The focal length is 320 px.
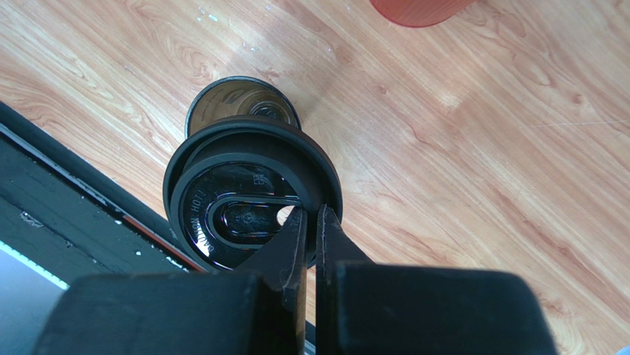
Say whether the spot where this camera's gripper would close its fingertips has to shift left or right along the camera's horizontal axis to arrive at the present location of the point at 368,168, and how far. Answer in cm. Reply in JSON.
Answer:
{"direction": "right", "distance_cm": 6.0}

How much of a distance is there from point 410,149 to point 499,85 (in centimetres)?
10.1

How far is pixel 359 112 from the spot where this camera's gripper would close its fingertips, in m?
0.193

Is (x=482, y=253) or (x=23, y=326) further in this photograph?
(x=23, y=326)

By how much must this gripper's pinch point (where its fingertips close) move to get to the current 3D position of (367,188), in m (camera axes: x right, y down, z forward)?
(0.060, -0.003, 0.190)

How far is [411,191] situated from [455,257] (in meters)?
0.094

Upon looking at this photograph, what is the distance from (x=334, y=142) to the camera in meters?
0.328

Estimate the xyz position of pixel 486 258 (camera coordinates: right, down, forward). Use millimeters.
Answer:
(195, 92, 351)

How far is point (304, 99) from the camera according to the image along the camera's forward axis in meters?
0.319

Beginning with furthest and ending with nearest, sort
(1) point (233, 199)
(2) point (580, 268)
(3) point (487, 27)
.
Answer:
(2) point (580, 268) > (3) point (487, 27) > (1) point (233, 199)

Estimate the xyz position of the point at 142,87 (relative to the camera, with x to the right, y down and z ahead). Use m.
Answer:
(-0.175, -0.091, 0.328)

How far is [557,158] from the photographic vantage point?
1.036ft

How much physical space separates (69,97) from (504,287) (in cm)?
42.3

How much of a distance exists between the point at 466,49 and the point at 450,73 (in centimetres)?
2.4

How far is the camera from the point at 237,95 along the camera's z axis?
0.242m

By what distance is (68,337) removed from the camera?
3.0cm

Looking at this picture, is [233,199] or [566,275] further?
[566,275]

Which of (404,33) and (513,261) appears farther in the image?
(513,261)

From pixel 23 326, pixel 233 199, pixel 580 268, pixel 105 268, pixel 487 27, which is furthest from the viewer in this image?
pixel 23 326

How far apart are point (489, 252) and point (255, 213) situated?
1.002 feet

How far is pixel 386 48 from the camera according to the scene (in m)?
0.300

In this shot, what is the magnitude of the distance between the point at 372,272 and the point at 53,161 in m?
0.445

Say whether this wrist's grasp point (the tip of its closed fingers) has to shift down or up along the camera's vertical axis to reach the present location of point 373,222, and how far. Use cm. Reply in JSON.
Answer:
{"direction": "down", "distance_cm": 3.4}

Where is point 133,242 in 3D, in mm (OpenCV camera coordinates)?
(-211, 79, 376)

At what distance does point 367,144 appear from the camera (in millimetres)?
326

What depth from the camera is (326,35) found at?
0.988 feet

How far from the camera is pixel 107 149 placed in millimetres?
349
